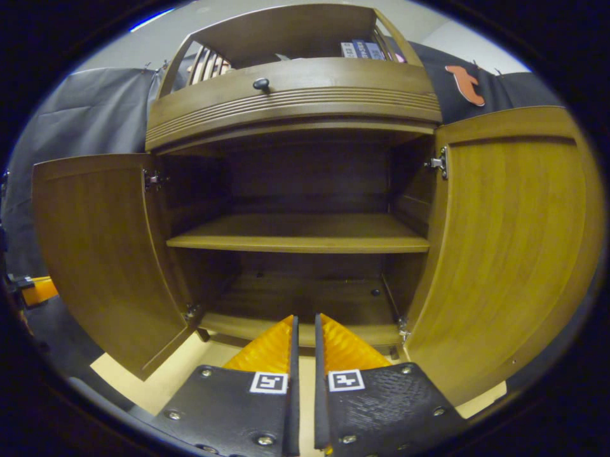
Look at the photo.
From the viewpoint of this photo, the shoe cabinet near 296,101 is 223mm away.
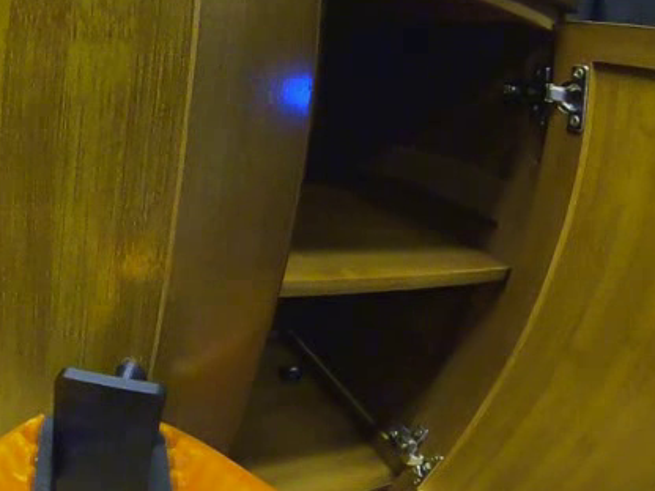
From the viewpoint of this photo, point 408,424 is 498mm away.
